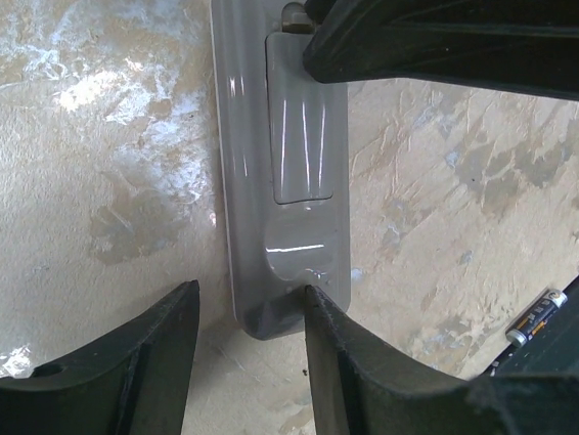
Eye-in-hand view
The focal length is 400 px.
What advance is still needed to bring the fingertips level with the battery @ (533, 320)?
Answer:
3.1cm.
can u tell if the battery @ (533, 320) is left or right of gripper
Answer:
Right.
